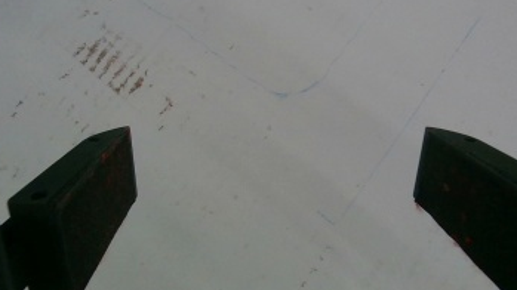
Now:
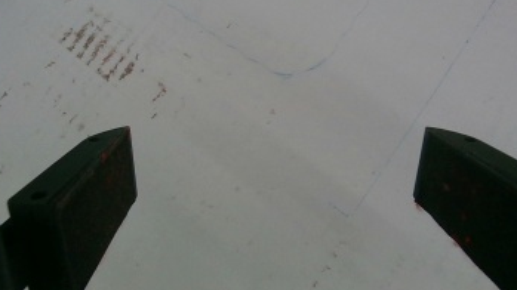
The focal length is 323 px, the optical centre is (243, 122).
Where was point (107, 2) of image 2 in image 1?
[119, 20]
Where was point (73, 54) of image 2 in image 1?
[86, 67]
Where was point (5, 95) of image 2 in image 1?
[20, 103]
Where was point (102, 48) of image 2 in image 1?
[114, 63]
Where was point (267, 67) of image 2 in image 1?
[265, 87]
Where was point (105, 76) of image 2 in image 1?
[116, 89]
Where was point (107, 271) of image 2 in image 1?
[114, 269]
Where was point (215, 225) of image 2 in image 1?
[215, 229]
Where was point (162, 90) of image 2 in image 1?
[168, 105]
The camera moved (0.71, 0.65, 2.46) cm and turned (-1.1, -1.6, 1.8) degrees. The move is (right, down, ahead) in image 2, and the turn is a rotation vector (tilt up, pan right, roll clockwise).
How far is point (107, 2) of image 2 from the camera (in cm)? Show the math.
Same point in image 1: (119, 20)
Lens distortion: small
Without the rotation = (119, 20) rotated by (1.1, 1.6, -1.8) degrees = (125, 18)
Disparity in x = 125 − 107 = 18 px
Pixels from centre = 125 − 243 = -118 px
Depth = (focal length × move right − pixels from centre × move ahead) / disparity = (323 × 0.71 − (-118) × 2.46) / 18 = (229.33 − (-290.28)) / 18 = 519.61 / 18 = 28.9 cm
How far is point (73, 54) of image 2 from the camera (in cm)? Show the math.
Same point in image 1: (86, 67)
Lens distortion: small
Without the rotation = (86, 67) rotated by (1.1, 1.6, -1.8) degrees = (95, 66)
Disparity in x = 95 − 73 = 22 px
Pixels from centre = 95 − 243 = -148 px
Depth = (focal length × move right − pixels from centre × move ahead) / disparity = (323 × 0.71 − (-148) × 2.46) / 22 = (229.33 − (-364.08)) / 22 = 593.41 / 22 = 27.0 cm
